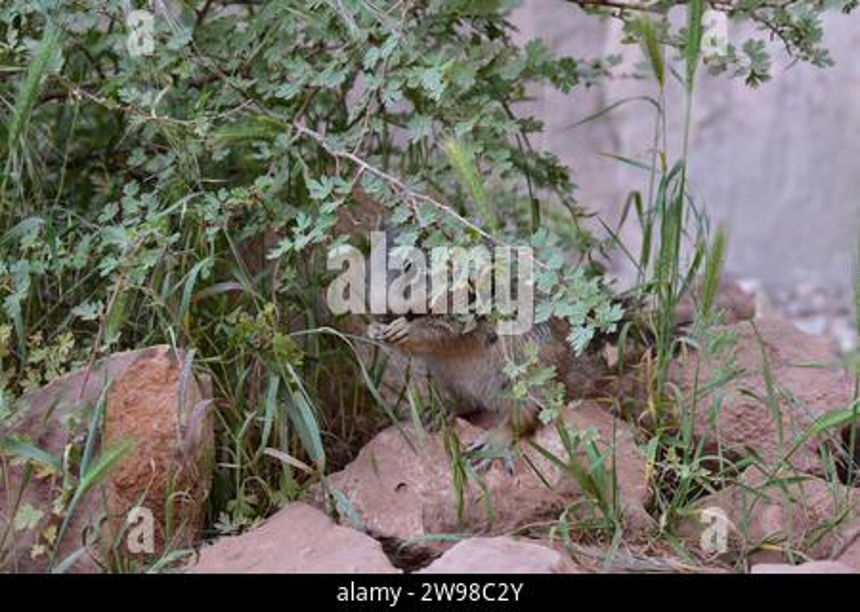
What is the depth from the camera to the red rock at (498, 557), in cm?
351.0
